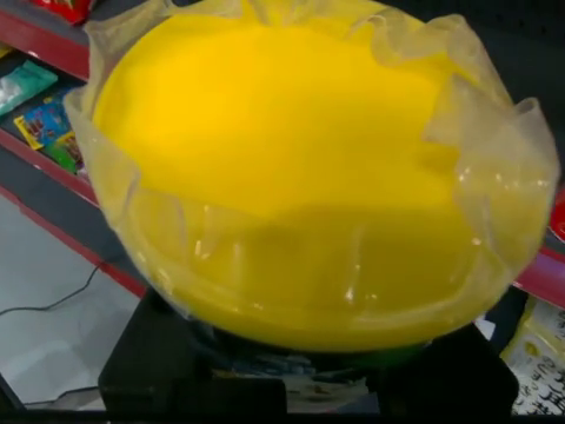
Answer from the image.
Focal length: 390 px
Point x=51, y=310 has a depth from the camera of 119 centimetres.
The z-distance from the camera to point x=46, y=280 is 122 centimetres.
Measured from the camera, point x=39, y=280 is 122 centimetres away.
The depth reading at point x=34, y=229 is 131 centimetres.
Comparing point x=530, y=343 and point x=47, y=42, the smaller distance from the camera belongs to point x=47, y=42.
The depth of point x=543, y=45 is 48 centimetres.
